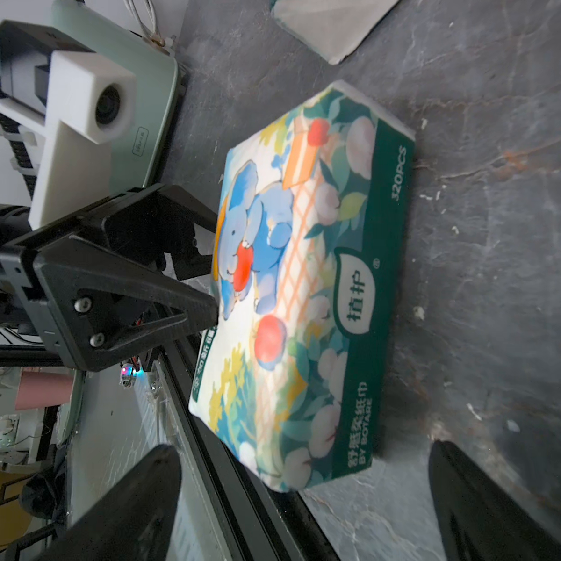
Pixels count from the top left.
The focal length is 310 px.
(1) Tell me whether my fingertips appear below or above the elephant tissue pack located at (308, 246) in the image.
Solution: In the image, the fingertips are below the elephant tissue pack located at (308, 246).
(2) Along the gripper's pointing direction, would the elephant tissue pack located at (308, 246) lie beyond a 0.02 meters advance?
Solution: Yep
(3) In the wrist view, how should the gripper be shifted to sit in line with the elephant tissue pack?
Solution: About 0.001 meters right and 0.047 meters up.
